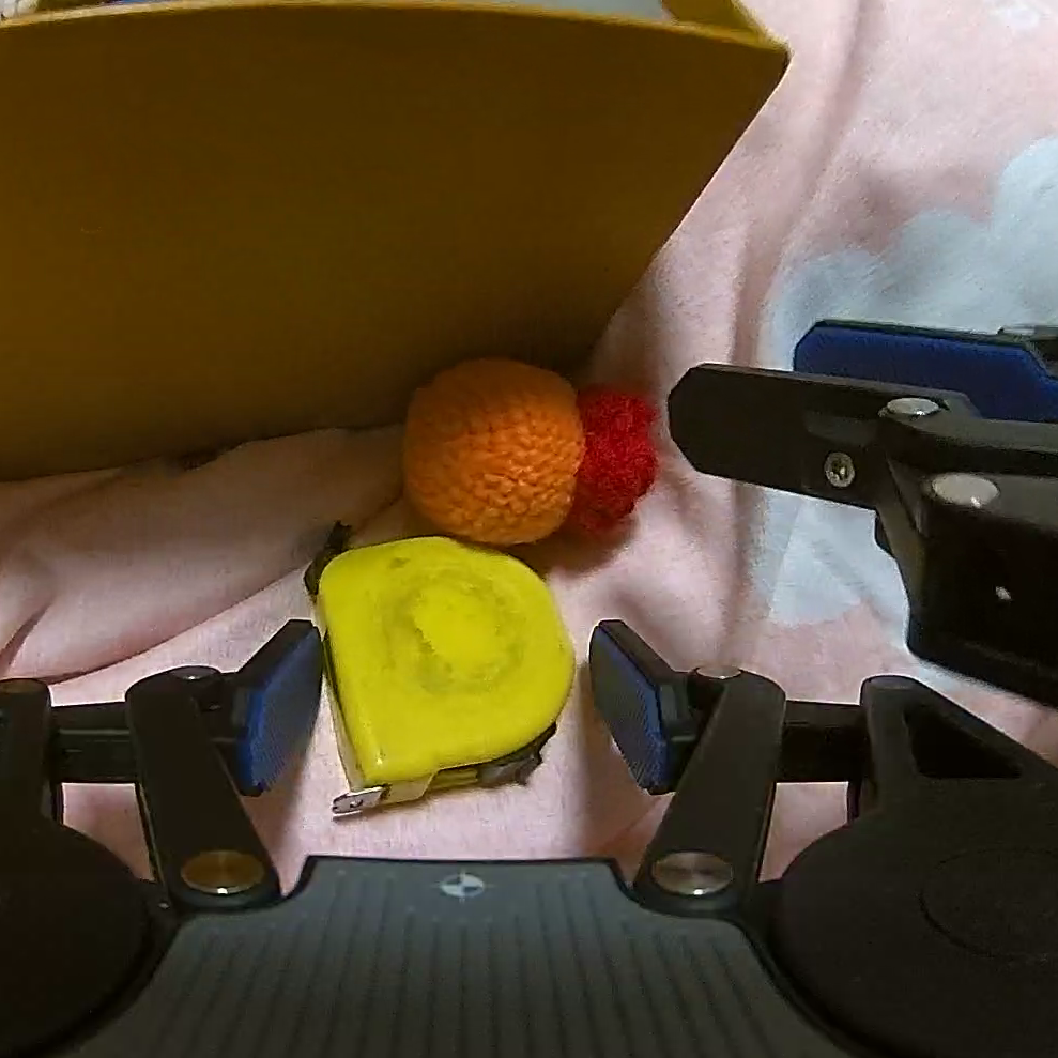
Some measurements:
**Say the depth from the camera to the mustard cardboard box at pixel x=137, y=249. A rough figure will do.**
11 centimetres

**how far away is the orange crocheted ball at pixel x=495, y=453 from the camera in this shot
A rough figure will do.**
16 centimetres

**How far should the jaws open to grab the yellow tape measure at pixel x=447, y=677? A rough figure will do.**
5 centimetres

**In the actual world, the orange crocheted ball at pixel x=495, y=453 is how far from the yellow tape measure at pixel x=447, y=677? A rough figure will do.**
5 centimetres

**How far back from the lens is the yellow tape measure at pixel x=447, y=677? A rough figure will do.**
14 centimetres

